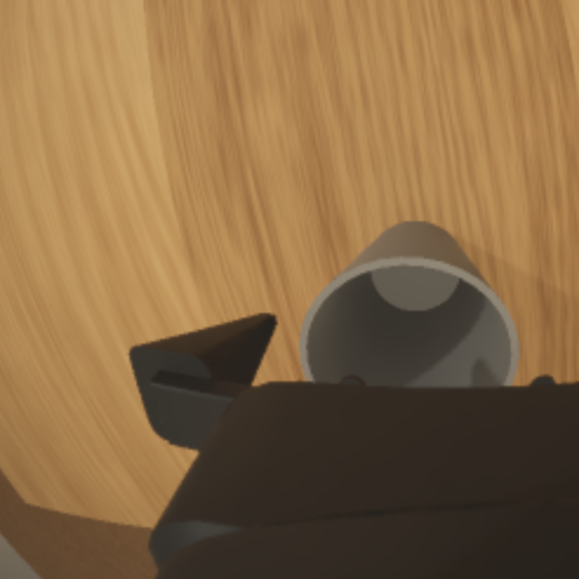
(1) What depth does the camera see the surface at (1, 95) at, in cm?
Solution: Approximately 32.0 cm.
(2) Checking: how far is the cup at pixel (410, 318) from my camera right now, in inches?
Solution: Approximately 10.2 in.
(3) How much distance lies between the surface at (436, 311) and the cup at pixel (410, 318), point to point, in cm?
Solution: Approximately 1.6 cm.
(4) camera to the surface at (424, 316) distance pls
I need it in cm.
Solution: Approximately 25.9 cm.
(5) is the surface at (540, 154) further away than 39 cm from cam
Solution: No.
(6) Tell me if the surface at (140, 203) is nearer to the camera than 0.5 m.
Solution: Yes.
